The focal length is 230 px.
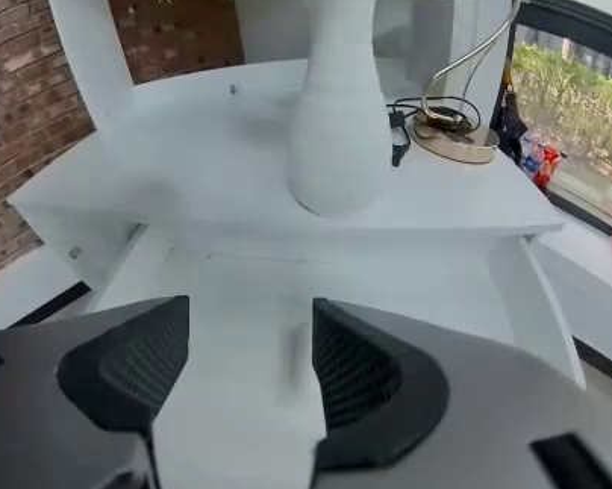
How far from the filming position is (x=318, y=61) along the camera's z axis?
0.137 meters

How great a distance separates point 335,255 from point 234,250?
14.9 cm

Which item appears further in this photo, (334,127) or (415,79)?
(415,79)

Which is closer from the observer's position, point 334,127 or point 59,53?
point 334,127

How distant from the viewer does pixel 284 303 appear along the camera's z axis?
0.315 m

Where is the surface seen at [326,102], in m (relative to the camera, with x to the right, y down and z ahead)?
(0.020, -0.105, 0.152)

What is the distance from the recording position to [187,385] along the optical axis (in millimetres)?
245

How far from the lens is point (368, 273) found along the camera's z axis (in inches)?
13.35

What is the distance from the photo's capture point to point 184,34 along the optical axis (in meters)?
0.627

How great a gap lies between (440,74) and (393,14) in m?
0.491

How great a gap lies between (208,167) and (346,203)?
215 mm

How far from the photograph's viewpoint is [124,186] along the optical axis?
27.1 cm

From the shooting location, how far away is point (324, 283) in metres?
0.332

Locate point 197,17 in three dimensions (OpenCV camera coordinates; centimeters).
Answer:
(-43.8, -100.5, 61.8)

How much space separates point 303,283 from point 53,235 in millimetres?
520

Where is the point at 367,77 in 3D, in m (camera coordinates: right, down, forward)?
(0.052, -0.118, 0.142)

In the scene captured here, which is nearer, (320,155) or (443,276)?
(320,155)

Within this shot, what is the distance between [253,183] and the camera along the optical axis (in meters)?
0.272

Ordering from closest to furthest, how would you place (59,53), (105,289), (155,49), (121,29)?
(105,289) → (59,53) → (121,29) → (155,49)

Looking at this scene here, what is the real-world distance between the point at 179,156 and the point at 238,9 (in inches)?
42.86

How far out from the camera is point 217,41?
76.5 centimetres

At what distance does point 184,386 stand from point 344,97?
345 millimetres

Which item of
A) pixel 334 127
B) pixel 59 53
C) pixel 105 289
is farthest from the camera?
pixel 59 53
